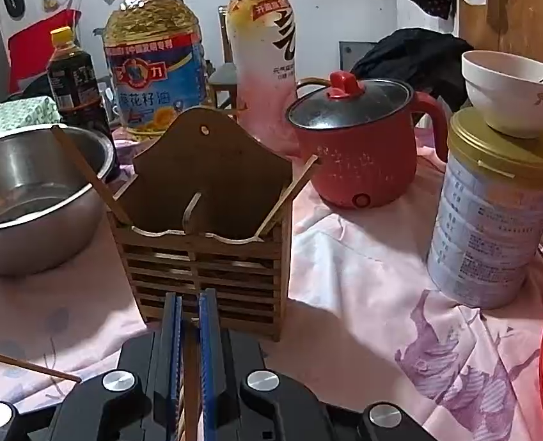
Prompt: Does the spot at column 359, row 27 lie beyond 420 cm of the camera? Return JSON.
Response: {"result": false}

Prompt: For this image, is the camera closer to the spot at column 34, row 107 or not, when compared with the holder at column 201, row 243? Return JSON.
Response: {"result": false}

Prompt: Please tell me the depth of the spot at column 365, row 328 as seen from the camera. (Unit: cm) Return JSON.
Response: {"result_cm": 36.6}

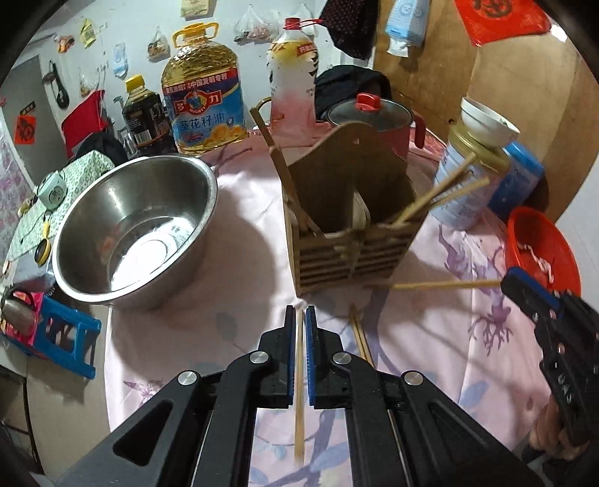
Prompt: Does the steel bowl at column 135, row 229 lie beyond 16 cm of the camera? Return JSON.
Response: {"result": true}

Prompt: For this image, is the camera closer to the spot at column 244, row 220 or not, when compared with the slatted wooden utensil holder at column 352, row 232? Return JSON.
Response: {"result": false}

Prompt: Please tell me the depth of the spot at column 492, row 177 as seen from the camera. (Unit: cm) Return JSON.
Response: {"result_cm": 26.5}

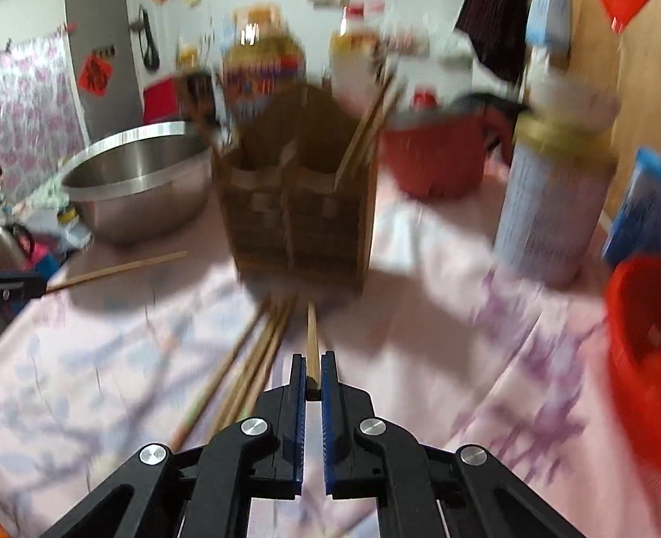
Prompt: Does the tall tin at column 550, row 192 lie beyond 20 cm of the camera? Return JSON.
Response: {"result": true}

Prompt: For this image, is the camera closer to the spot at column 317, row 173 or not, when compared with the spot at column 471, row 153? Return JSON.
Response: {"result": true}

Prompt: Please tell me the depth of the red pot at column 440, row 149 as seen from the camera. (Unit: cm) Return JSON.
Response: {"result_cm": 39.7}

